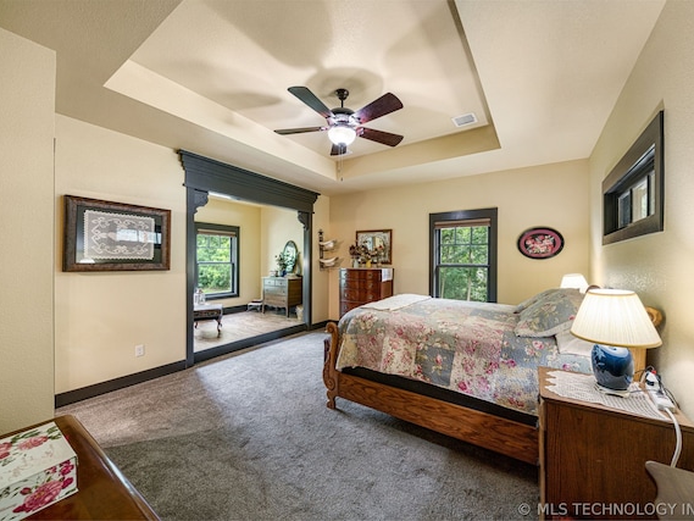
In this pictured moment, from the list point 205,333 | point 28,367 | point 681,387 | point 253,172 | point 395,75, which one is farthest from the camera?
point 205,333

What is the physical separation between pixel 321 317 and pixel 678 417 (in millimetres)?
4938

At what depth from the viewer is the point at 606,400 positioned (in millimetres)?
1139

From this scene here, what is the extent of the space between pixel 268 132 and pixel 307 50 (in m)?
1.48

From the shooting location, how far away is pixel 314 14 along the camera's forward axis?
1.84 metres

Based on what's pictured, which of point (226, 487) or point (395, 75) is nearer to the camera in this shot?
point (226, 487)

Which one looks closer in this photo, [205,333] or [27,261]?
[27,261]

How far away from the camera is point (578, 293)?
203 cm

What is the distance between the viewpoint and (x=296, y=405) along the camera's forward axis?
2647mm

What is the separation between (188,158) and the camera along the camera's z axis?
3.54 metres

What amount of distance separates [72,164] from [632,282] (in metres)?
4.61

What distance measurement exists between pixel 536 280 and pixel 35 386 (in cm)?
475

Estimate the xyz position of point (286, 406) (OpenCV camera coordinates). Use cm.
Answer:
(-53, 132, 263)

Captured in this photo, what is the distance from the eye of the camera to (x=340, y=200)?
18.5 ft

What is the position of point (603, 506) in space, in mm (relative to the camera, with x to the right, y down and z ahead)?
(1011, 968, 1069)

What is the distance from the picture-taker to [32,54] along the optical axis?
174 cm

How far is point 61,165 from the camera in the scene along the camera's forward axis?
8.99ft

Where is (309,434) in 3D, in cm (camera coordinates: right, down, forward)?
(-28, 133, 221)

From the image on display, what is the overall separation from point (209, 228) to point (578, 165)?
6.74m

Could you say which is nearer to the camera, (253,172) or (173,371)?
(173,371)

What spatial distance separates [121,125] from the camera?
9.50 feet

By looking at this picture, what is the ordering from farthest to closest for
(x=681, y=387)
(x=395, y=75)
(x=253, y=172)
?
(x=253, y=172)
(x=395, y=75)
(x=681, y=387)

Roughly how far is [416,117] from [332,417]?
3.10 metres
